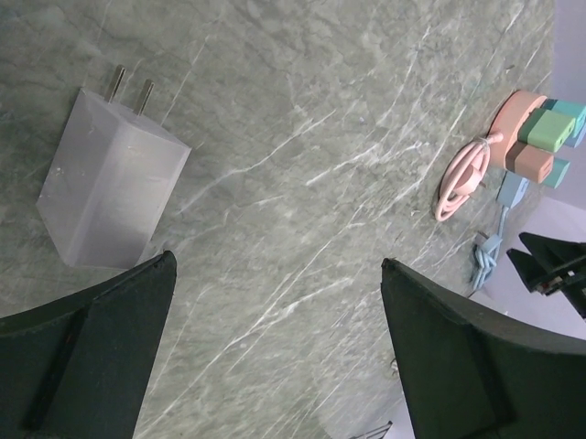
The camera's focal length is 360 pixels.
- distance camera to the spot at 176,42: 165 mm
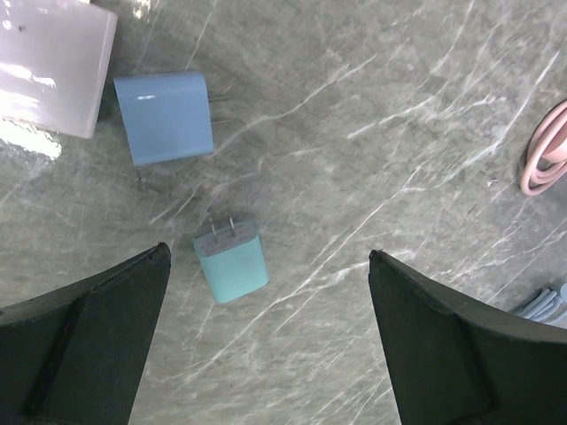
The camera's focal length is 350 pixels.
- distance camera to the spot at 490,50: 275 mm
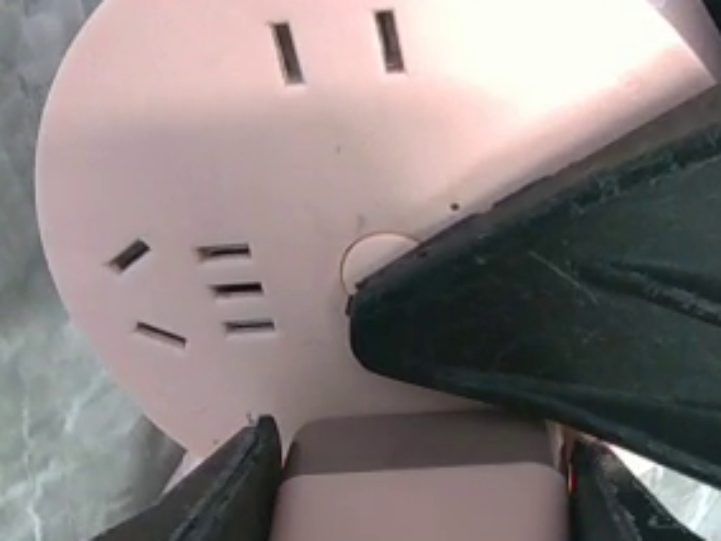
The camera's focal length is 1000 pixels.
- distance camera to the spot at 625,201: 112 mm
